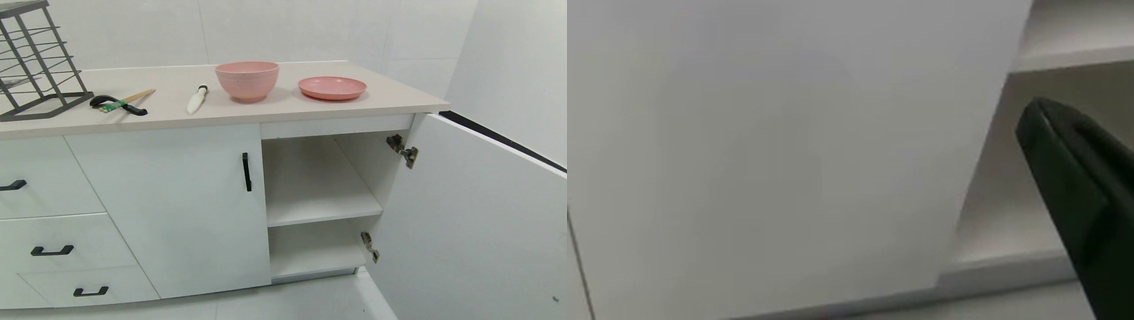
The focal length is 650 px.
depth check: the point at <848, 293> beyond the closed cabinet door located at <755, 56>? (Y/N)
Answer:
Y
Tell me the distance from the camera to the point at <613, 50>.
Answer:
It's 45.8 cm away.
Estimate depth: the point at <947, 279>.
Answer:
85.8 cm, roughly.
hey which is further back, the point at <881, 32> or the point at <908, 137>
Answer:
The point at <908, 137>, I'd say.
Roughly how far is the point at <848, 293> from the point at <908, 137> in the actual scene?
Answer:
22.3 cm
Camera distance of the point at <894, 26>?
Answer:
About 52.5 cm.
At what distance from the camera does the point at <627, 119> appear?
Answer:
The point at <627, 119> sits about 50.0 cm away.
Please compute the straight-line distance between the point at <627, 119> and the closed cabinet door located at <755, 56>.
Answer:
11.5 cm or so.
